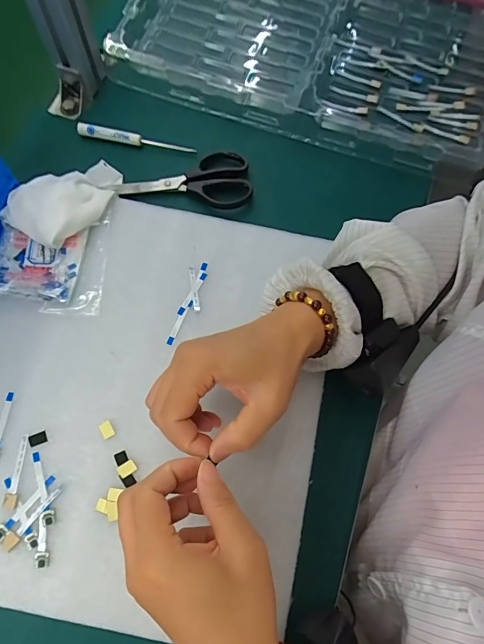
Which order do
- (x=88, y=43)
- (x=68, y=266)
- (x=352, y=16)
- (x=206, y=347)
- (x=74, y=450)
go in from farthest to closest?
(x=352, y=16) → (x=88, y=43) → (x=68, y=266) → (x=74, y=450) → (x=206, y=347)

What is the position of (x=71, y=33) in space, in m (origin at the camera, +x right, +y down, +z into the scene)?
(-0.175, -0.285, 0.444)

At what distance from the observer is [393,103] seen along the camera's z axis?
492 mm

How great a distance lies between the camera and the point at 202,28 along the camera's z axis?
547mm

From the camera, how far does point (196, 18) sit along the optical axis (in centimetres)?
55.4

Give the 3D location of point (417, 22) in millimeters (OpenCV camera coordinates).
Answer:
(223, -364, 541)

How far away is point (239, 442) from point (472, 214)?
0.280 metres

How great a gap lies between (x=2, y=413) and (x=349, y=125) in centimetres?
47.6

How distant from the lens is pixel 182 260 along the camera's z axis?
0.386 metres

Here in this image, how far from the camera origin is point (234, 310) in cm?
36.5

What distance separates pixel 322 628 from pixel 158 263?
1.118 ft

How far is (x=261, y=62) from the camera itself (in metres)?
0.526

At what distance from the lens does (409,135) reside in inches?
18.50

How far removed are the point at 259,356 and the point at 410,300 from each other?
0.149 meters

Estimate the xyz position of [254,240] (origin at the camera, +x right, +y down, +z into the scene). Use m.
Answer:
(0.013, -0.075, 0.396)

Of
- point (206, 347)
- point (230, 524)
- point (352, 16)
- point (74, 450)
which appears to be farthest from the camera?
point (352, 16)

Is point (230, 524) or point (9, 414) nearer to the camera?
point (230, 524)

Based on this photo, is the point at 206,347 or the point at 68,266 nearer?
the point at 206,347

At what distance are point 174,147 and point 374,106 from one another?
243mm

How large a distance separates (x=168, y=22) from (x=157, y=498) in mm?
591

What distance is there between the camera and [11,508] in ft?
0.907

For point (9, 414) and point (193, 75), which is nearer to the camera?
point (9, 414)

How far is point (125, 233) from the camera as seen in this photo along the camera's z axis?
396 millimetres
